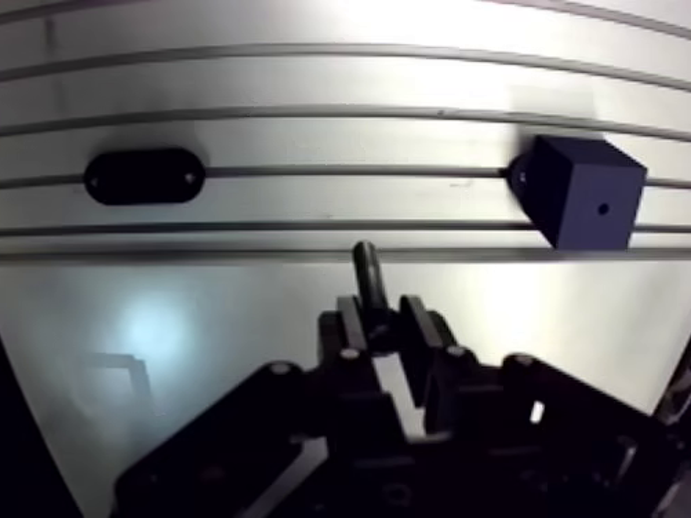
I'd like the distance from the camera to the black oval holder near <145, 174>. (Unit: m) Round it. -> Roughly 0.40m
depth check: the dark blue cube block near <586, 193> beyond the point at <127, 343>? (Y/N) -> N
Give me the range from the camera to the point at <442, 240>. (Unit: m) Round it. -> Roughly 0.47m
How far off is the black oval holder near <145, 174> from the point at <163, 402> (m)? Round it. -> Roughly 0.26m
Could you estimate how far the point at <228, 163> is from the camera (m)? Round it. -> Roughly 0.42m
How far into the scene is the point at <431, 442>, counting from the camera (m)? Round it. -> Roughly 0.11m
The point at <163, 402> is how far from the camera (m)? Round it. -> Roughly 0.53m
